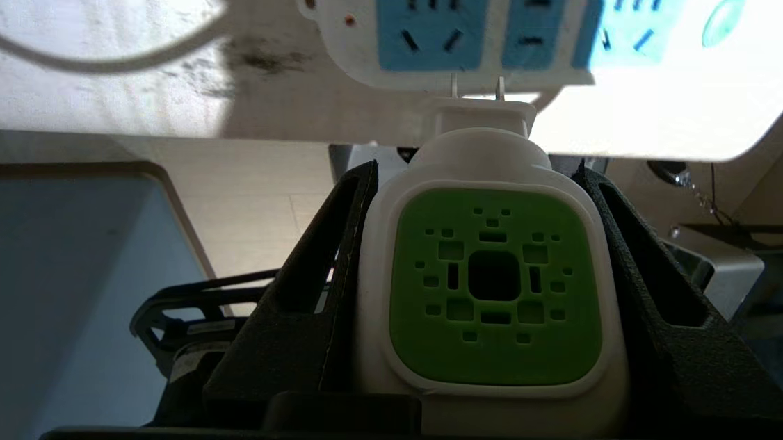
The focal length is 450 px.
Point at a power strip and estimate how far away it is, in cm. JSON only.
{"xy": [482, 10], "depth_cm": 14.9}
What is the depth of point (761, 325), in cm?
49.0
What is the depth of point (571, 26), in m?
0.16
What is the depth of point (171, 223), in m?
1.25
